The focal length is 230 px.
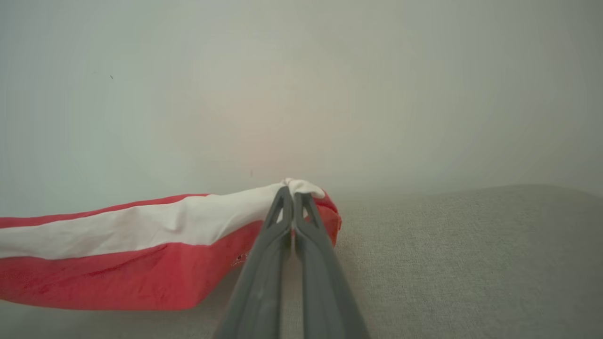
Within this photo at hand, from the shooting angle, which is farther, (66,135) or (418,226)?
(66,135)

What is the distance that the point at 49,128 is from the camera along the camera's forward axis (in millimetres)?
523

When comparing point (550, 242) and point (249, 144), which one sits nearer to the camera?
point (550, 242)

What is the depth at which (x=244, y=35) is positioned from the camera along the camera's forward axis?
13.77 inches

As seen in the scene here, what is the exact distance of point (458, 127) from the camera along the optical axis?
35.3 cm

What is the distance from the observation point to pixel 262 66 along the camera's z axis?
0.367 metres

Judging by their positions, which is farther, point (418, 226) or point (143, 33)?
point (143, 33)

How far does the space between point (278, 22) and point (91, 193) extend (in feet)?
2.158

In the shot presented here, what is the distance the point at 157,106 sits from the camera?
0.438 metres

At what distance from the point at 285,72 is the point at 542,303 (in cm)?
40.4

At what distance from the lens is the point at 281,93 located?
1.255ft

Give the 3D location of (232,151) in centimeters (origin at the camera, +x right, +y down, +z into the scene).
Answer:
(-13.9, -7.2, 45.6)

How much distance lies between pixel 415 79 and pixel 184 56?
1.228ft

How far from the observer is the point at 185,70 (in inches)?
15.52

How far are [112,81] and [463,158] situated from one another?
0.655 m

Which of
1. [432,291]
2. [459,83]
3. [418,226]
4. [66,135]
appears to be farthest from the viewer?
[66,135]

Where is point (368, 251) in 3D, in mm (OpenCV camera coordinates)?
(77, 74, 268)

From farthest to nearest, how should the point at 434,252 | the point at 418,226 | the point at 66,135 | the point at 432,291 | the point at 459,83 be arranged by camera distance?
1. the point at 66,135
2. the point at 459,83
3. the point at 418,226
4. the point at 434,252
5. the point at 432,291

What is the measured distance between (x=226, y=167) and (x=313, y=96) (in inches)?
9.09

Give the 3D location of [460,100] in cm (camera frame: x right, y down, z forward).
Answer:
(23.6, -13.0, 33.5)

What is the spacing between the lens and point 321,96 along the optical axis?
1.222 ft

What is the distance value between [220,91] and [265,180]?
0.184 metres

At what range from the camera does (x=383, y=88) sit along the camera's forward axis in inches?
13.74
